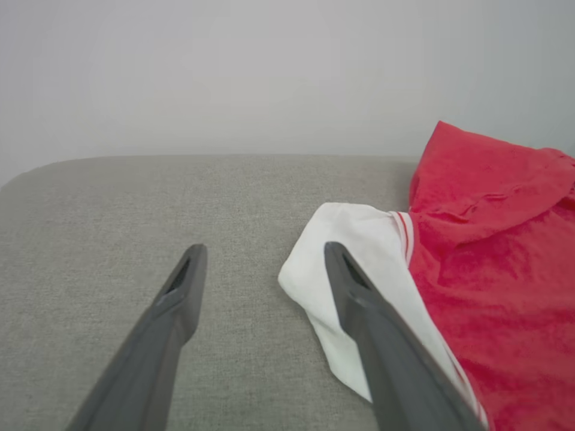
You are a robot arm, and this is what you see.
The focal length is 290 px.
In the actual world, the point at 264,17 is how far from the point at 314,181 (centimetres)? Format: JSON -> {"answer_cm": 25.7}
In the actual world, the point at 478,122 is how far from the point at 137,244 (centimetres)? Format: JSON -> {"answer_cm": 62.6}
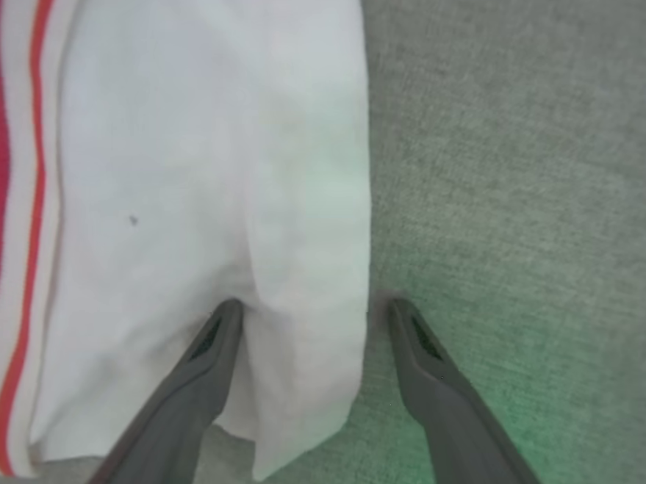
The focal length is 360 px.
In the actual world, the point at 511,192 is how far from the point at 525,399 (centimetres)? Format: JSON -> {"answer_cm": 5.0}
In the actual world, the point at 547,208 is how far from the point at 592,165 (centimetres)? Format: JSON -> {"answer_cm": 1.5}
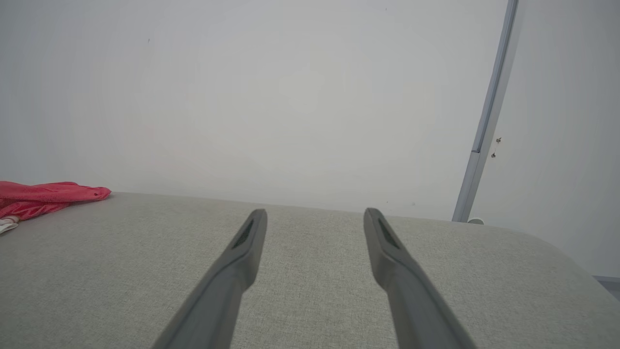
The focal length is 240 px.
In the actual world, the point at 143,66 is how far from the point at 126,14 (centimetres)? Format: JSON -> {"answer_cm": 11.6}
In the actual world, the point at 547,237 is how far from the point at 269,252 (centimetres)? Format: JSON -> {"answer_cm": 73.7}
